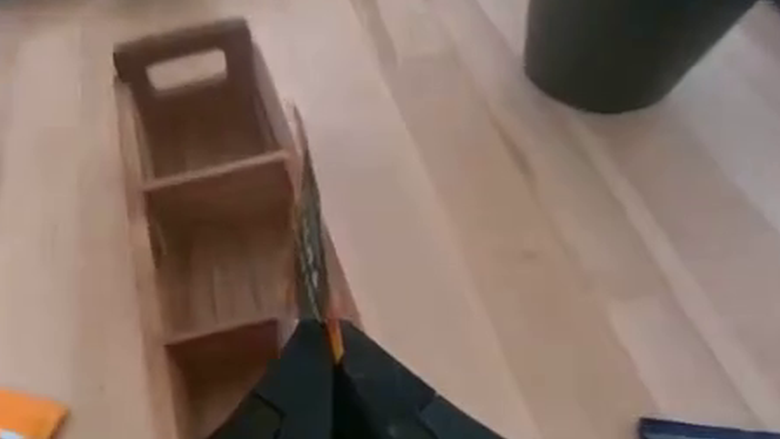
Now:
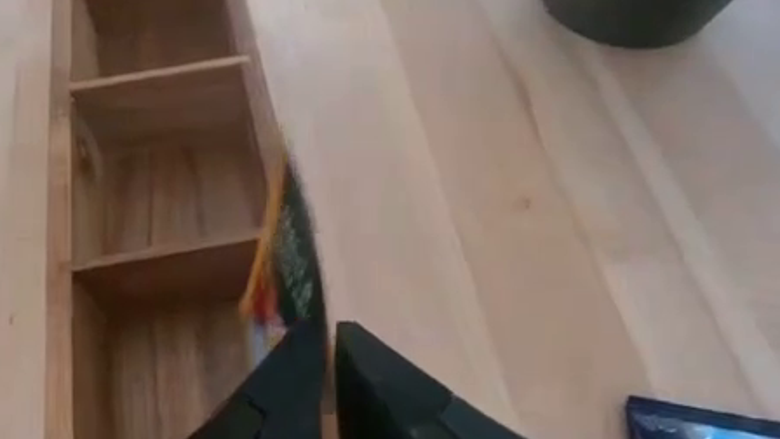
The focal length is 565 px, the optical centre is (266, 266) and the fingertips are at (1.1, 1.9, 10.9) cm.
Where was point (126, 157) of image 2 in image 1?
[183, 239]
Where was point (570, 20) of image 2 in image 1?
[553, 90]
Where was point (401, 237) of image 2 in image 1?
[427, 291]
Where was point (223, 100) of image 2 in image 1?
[270, 191]
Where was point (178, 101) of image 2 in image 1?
[231, 194]
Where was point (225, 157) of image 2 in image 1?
[269, 236]
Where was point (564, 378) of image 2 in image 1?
[582, 407]
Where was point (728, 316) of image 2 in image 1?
[720, 344]
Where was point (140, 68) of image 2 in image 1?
[197, 166]
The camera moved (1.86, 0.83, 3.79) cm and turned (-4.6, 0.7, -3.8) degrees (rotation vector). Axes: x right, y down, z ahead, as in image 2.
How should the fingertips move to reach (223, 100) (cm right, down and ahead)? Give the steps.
In image 1: (270, 191)
Lens distortion: small
With the camera's turn undone = (270, 191) rotated by (4.6, -0.7, 3.8) degrees = (270, 144)
Parallax in x = 270 - 223 = 47 px
Pixels from centre = 270 - 266 = 4 px
Depth = (focal length × move right - pixels from centre × move ahead) / parallax = (565 × 1.86 - 4 × 3.79) / 47 = (1050.9 - 15.16) / 47 = 1035.74 / 47 = 22.0 cm
Right of the camera = (x - centre x) × depth / focal length = (223 - 266) × 22.0 / 565 = -1.7 cm
Down from the camera = (y - centre y) × depth / focal length = (100 - 266) × 22.0 / 565 = -6.5 cm
Offset = (right, down, depth) - fingertips = (-1.7, -6.5, 22.0) - (1.1, 1.9, 10.9) = (-2.8, -8.4, 11.1) cm
Between the fingers? no
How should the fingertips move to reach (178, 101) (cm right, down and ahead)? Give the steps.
In image 1: (231, 194)
Lens distortion: small
With the camera's turn undone = (231, 194) rotated by (4.6, -0.7, 3.8) degrees = (230, 145)
Parallax in x = 230 - 178 = 52 px
Pixels from centre = 230 - 266 = -36 px
Depth = (focal length × move right - pixels from centre × move ahead) / parallax = (565 × 1.86 - (-36) × 3.79) / 52 = (1050.9 - (-136.44)) / 52 = 1187.34 / 52 = 22.8 cm
Right of the camera = (x - centre x) × depth / focal length = (178 - 266) × 22.8 / 565 = -3.6 cm
Down from the camera = (y - centre y) × depth / focal length = (101 - 266) × 22.8 / 565 = -6.7 cm
Offset = (right, down, depth) - fingertips = (-3.6, -6.7, 22.8) - (1.1, 1.9, 10.9) = (-4.7, -8.6, 11.9) cm
Between the fingers? no
